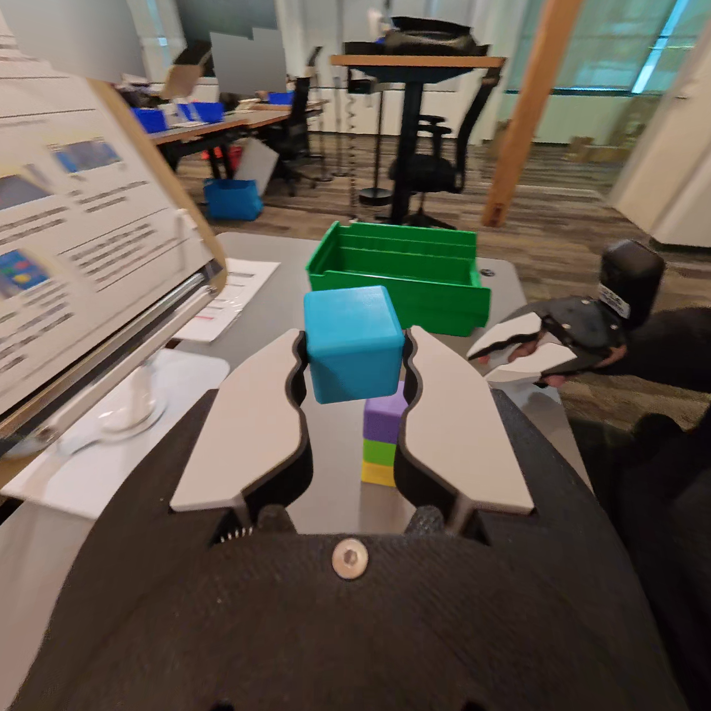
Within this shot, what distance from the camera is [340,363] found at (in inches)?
5.00

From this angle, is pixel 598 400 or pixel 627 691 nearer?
pixel 627 691

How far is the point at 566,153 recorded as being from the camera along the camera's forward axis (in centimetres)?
480.4

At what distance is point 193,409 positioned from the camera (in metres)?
0.09

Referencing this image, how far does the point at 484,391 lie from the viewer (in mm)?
91

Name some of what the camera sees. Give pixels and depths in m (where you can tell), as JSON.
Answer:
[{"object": "grey table", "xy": [277, 277], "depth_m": 0.643}, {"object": "blue cube", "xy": [352, 342], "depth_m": 0.123}, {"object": "document stand", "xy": [96, 246], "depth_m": 0.252}, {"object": "green bin", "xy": [400, 277]}]

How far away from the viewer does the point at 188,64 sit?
6.340 ft

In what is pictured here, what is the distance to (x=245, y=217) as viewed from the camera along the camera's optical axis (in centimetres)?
278.1

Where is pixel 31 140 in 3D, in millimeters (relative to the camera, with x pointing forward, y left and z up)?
(228, 248, 164)

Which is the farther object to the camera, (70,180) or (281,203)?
(281,203)

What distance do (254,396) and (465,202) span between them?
3790mm

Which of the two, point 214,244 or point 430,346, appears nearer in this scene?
point 430,346

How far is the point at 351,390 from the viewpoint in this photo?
0.467 ft

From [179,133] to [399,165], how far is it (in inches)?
56.57

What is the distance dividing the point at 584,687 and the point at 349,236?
2.130 ft

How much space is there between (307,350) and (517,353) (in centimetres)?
34.2

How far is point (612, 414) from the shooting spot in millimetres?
1261

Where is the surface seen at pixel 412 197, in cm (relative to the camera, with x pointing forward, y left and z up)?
(339.6, -65.1, 179.8)
